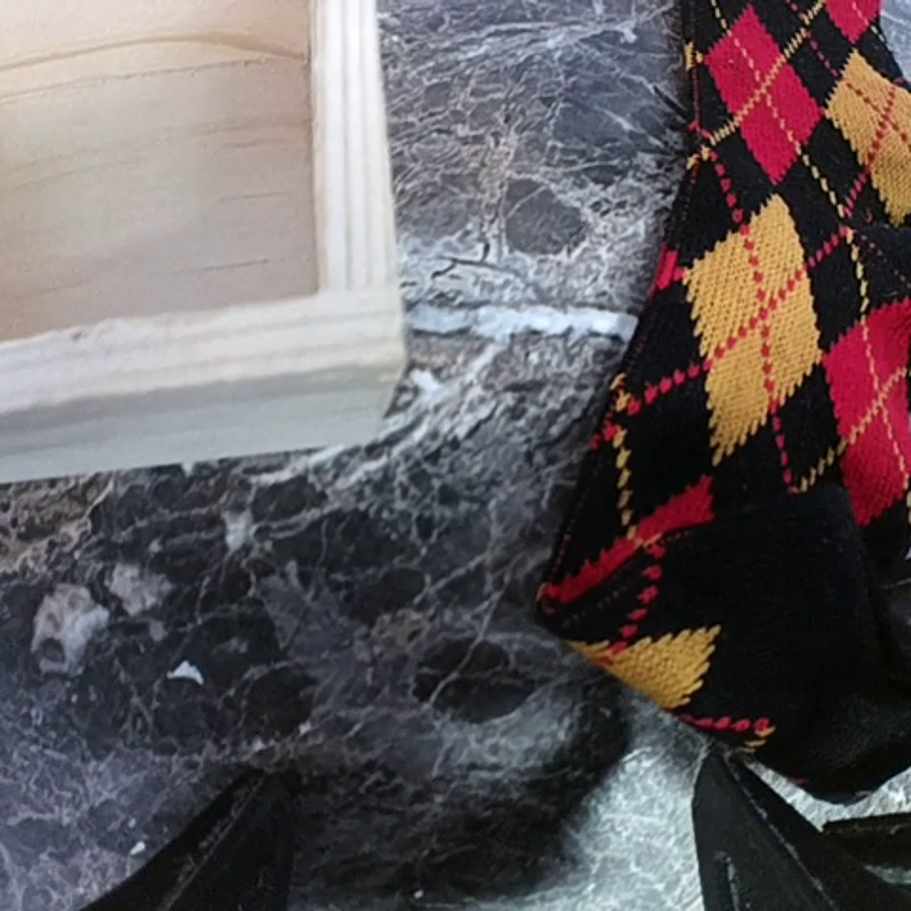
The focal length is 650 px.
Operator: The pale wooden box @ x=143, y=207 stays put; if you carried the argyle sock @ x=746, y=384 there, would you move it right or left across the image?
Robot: left
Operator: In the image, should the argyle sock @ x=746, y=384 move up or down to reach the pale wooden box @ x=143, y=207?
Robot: up
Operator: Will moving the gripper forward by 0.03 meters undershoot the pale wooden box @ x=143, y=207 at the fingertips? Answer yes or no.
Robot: yes
